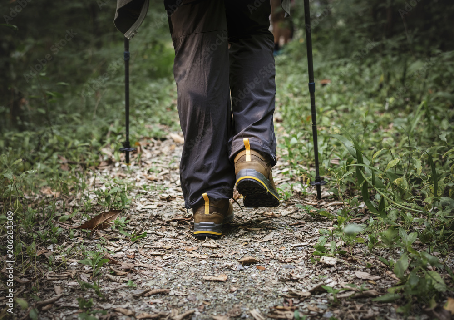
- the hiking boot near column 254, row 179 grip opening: 10cm.
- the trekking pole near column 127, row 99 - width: 2cm.
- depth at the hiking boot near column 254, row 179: 122cm.
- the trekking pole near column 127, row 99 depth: 176cm.
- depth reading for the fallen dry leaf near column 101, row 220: 141cm.
